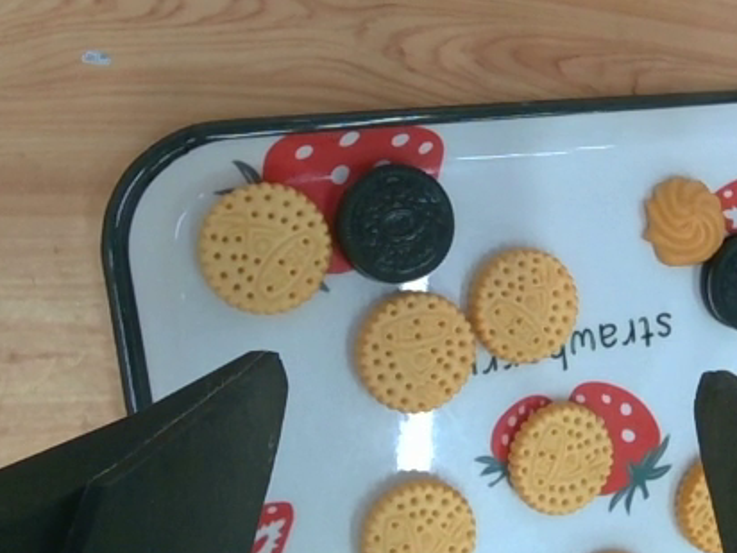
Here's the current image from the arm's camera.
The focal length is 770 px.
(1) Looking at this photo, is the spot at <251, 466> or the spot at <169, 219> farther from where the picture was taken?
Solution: The spot at <169, 219> is farther.
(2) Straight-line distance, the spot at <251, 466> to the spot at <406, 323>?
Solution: 17.2 cm or so.
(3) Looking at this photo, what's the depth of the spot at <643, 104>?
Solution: I'd say 32.5 cm.
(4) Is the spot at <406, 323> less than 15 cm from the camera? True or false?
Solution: False
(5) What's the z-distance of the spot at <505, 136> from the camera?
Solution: Around 31.7 cm.
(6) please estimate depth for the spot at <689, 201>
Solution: Close to 33.2 cm.
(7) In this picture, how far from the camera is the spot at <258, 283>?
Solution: 29.0 cm or so.
